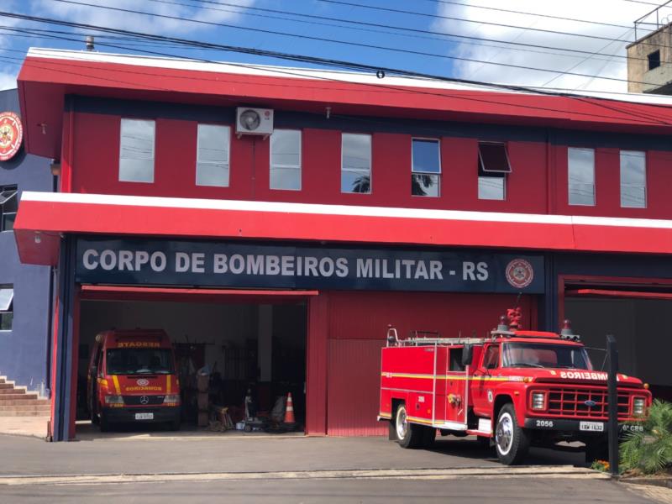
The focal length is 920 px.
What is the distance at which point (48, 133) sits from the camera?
25516mm

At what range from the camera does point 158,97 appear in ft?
73.8

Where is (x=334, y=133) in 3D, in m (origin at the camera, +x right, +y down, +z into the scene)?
(-0.03, -3.03, 23.69)

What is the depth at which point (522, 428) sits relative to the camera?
1529 cm

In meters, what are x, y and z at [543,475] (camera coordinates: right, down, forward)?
(3.31, 3.57, 14.76)

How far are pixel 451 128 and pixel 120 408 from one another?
11.1 metres

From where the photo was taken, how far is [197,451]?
18.6 m

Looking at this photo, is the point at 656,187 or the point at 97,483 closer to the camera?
the point at 97,483

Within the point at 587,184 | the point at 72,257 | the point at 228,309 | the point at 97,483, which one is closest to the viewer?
the point at 97,483

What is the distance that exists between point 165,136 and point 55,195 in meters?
3.40

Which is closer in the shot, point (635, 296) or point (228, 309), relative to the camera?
point (635, 296)

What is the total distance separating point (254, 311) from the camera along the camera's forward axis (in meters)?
32.7

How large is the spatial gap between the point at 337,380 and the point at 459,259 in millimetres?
4300

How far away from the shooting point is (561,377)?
51.0 ft

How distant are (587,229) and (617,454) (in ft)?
30.9

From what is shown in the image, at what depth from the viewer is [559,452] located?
19203 millimetres

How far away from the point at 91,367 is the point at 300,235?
906cm

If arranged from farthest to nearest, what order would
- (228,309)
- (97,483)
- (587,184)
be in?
1. (228,309)
2. (587,184)
3. (97,483)

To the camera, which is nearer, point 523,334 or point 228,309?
point 523,334

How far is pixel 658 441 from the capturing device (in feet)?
49.2

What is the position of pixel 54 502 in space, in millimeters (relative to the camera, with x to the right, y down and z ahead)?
(-3766, 3351, 12336)

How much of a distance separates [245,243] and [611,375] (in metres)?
9.88

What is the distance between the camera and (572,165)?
82.6 ft
